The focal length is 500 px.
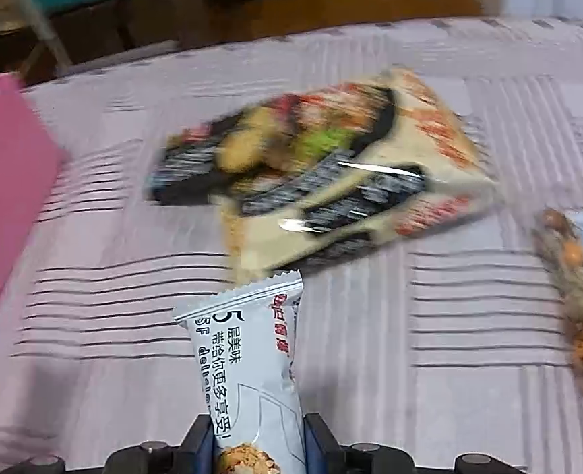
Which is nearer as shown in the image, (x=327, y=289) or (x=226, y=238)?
(x=327, y=289)

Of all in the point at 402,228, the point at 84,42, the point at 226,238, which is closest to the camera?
the point at 402,228

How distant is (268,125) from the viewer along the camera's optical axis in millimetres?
307

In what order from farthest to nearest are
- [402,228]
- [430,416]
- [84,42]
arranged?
[84,42] → [402,228] → [430,416]

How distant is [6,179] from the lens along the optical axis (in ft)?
1.18

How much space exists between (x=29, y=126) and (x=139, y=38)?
50.50 inches

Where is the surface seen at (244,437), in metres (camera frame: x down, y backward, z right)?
(0.051, -0.121, -0.012)

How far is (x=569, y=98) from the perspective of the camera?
36.0 centimetres

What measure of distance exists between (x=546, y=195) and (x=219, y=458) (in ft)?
0.91

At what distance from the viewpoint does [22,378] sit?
0.972 ft

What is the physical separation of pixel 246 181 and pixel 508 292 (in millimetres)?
170

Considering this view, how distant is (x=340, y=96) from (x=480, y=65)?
0.17 m

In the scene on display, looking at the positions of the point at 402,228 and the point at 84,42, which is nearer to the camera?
the point at 402,228

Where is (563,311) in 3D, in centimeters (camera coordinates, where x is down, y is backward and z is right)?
(3.6, -25.0, 15.2)

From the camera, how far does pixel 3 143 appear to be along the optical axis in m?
0.35

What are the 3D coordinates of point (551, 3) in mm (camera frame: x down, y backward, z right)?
(-619, -1069, 665)

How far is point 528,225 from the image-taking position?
0.29m

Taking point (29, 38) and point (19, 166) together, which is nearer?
point (19, 166)

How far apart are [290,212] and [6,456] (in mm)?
236

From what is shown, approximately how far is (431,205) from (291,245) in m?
0.08

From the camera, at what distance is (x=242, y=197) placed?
1.017ft

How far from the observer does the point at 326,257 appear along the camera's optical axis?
294 mm

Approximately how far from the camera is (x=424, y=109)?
0.32 m
